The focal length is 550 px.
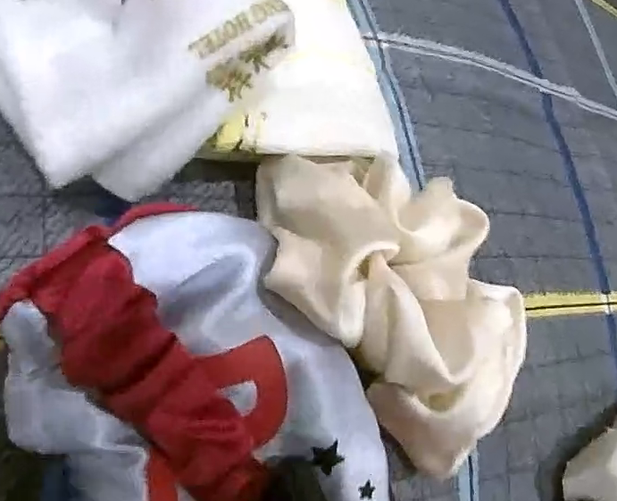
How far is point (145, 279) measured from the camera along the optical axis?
107mm

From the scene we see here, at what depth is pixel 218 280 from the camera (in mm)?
114

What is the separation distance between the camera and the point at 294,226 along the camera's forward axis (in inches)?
5.41

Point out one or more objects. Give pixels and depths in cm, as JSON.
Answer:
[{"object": "red-and-white satin cloth", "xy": [177, 419], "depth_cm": 10.1}, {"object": "cream cloth", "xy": [400, 294], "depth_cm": 12.9}]

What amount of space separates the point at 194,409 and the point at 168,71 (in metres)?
0.069

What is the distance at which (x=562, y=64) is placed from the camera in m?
0.278

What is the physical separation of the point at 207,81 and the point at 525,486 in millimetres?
165

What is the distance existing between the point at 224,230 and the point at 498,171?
13.9 cm

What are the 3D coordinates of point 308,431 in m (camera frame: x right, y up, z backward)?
(0.001, -0.040, -0.117)

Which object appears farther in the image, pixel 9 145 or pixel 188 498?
pixel 9 145

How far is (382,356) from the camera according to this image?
0.416 feet

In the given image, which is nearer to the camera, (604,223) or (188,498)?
(188,498)

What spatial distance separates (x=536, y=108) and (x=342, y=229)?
0.167 meters

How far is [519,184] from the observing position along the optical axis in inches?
8.59

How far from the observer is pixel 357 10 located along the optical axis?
21.0 centimetres

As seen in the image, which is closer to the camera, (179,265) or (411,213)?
(179,265)

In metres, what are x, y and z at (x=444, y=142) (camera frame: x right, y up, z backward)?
(0.053, 0.042, -0.204)

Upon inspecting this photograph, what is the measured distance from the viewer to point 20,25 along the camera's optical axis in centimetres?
11.4
